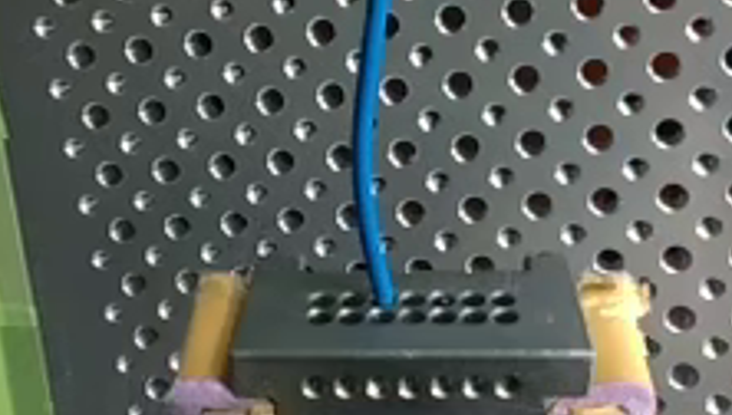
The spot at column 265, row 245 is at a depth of 331 millimeters.
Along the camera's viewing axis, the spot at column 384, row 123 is 306 millimeters out.
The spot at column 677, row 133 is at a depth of 294 millimeters.
